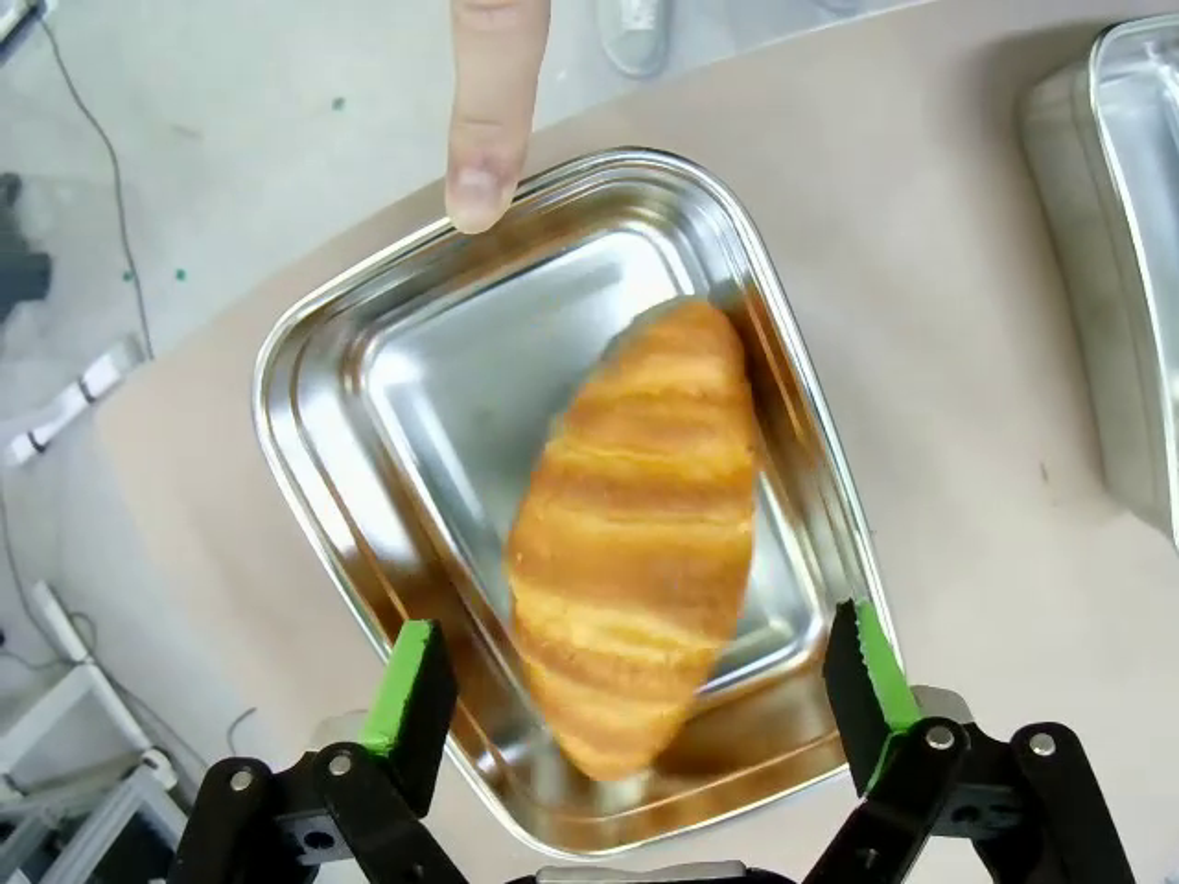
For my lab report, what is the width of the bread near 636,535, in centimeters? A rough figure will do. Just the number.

6

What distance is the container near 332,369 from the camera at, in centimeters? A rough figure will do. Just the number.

18

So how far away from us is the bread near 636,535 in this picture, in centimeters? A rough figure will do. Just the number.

17

